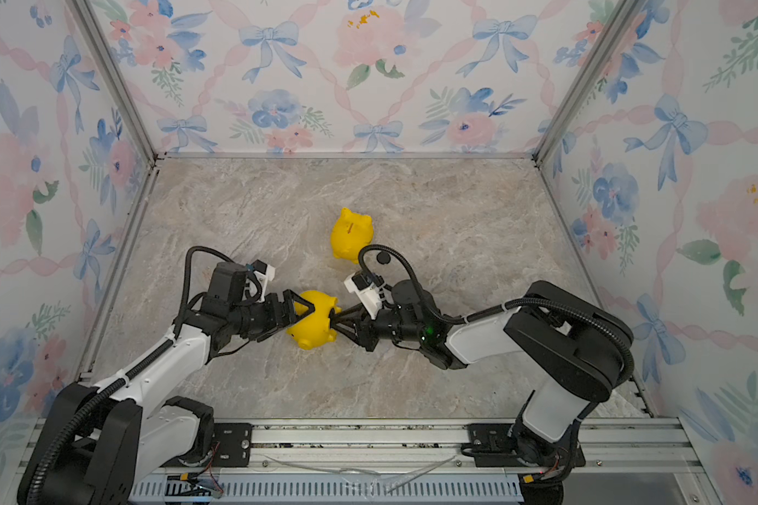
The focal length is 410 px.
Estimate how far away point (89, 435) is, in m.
0.46
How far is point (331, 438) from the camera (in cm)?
77.6
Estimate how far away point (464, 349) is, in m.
0.66
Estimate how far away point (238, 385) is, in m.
0.83
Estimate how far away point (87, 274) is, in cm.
95.3
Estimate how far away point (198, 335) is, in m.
0.61
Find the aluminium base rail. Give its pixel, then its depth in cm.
(339, 454), 75.2 cm
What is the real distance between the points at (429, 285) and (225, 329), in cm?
51.6
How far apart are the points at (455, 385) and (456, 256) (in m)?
0.31
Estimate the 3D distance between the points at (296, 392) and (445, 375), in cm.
30.9
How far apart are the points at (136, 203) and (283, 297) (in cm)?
64.1
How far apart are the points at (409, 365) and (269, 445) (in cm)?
31.5
